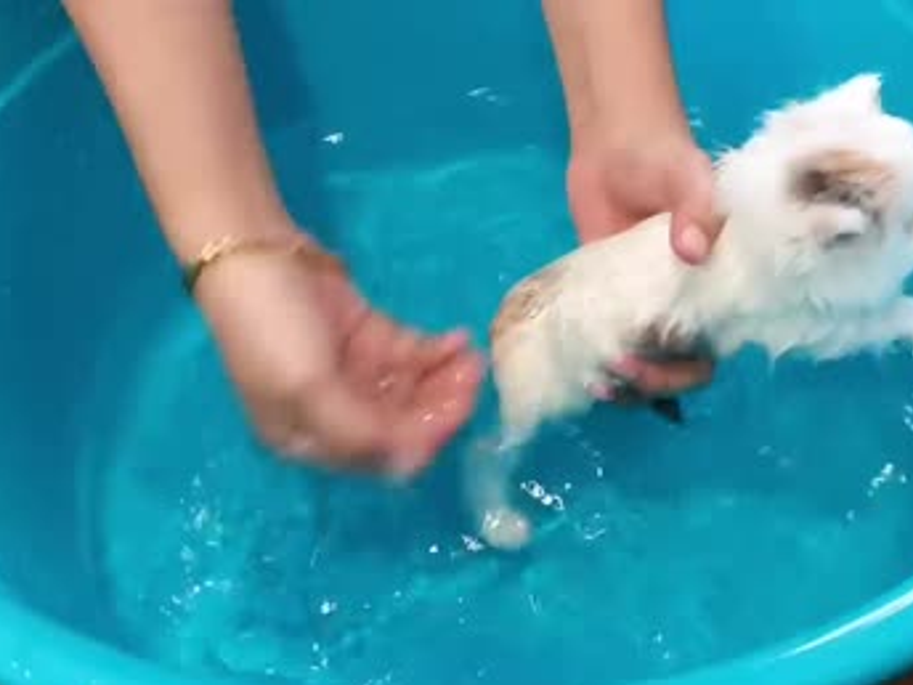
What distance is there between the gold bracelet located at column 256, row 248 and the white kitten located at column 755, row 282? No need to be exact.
around 196 millimeters

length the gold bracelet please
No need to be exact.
around 60 millimeters

